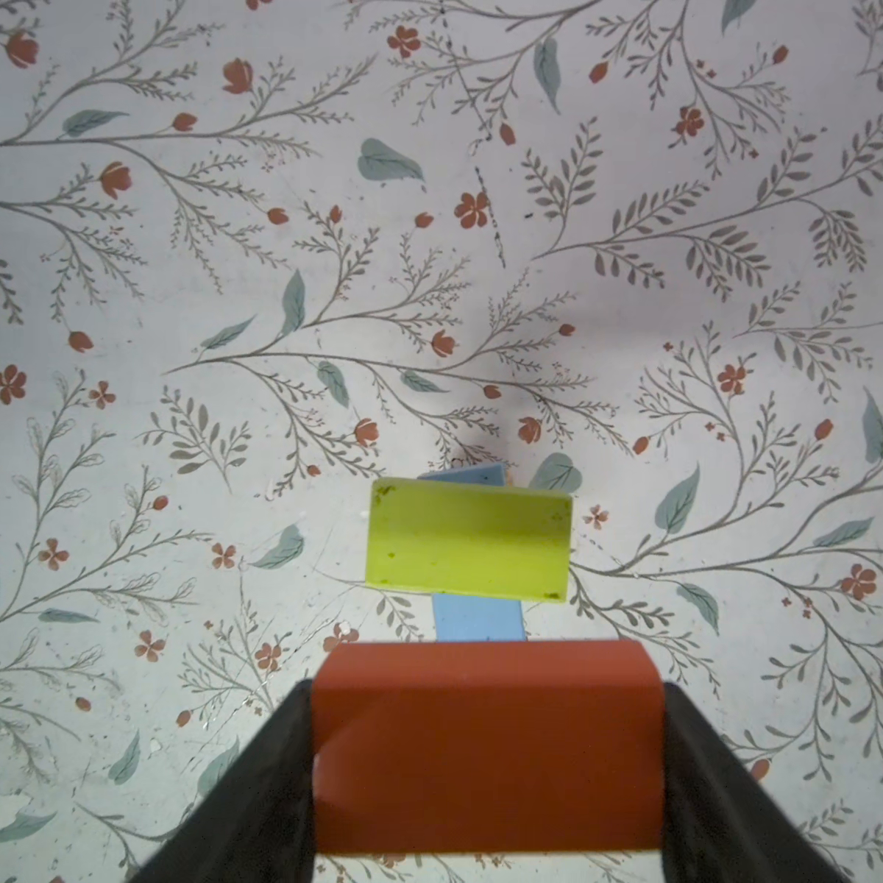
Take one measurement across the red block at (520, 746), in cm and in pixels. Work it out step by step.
Real size ≈ 5.8 cm
Opposite edges: (314, 749), (662, 745)
Apparent size = √((662 − 314)² + (749 − 745)²) = 348 px
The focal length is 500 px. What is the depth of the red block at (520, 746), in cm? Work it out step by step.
Depth = focal length × real size ÷ apparent size = 500 × 5.8 ÷ 348 = 8.3 cm
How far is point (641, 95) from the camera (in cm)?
23.1
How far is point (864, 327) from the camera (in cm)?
22.9
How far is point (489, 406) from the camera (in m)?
0.233
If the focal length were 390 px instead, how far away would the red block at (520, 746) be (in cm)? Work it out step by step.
Depth = focal length × real size ÷ apparent size = 390 × 5.8 ÷ 348 = 6.5 cm
